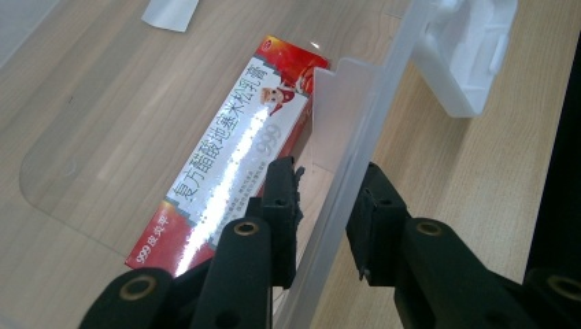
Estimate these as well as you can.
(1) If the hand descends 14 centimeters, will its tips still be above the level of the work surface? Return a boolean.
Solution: false
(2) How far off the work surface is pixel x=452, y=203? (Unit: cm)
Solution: 0.0 centimeters
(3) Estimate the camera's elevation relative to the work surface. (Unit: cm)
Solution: 17.0 centimeters
